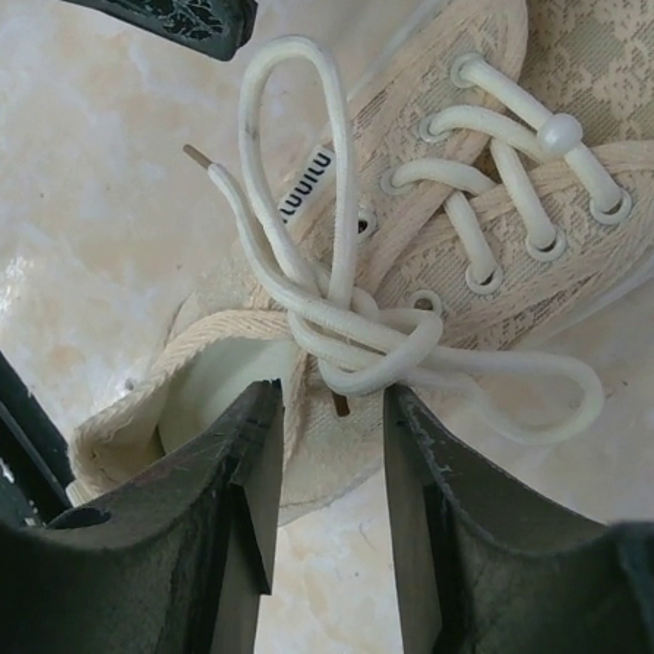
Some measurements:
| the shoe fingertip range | 4.9 cm |
